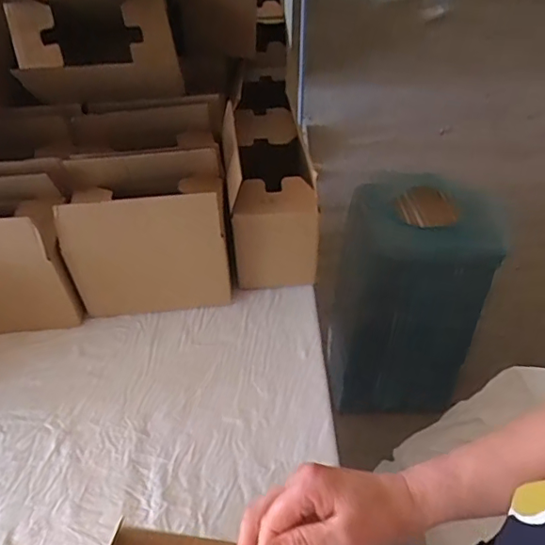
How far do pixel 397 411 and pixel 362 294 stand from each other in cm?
40.7

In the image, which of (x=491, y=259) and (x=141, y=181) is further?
(x=491, y=259)

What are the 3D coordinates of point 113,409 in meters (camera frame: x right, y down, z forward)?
(-0.223, 0.193, 0.749)

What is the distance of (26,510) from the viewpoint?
0.65 metres

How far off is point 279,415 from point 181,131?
0.52 meters

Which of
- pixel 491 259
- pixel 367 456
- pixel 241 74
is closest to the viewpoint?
pixel 241 74

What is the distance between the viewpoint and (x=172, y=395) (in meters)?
0.76

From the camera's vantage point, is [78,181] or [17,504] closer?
[17,504]

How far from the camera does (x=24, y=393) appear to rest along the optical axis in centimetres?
77.0

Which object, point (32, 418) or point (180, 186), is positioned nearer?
point (32, 418)

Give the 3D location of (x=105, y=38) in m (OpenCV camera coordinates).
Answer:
(-0.256, -0.361, 0.813)

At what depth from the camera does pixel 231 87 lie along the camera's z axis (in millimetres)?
1064

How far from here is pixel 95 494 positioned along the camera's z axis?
0.67 m

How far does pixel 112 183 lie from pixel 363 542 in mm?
639

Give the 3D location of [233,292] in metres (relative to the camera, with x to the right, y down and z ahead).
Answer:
(-0.063, 0.032, 0.869)

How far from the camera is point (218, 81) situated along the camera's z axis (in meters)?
1.06

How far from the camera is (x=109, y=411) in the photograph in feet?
2.45

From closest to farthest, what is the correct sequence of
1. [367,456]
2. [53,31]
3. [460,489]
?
[460,489]
[53,31]
[367,456]

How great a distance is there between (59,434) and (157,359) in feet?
0.55

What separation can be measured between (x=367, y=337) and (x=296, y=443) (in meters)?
0.72

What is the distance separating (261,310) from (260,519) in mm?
490

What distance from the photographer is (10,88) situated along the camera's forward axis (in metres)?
0.88

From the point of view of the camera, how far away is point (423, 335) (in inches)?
52.65
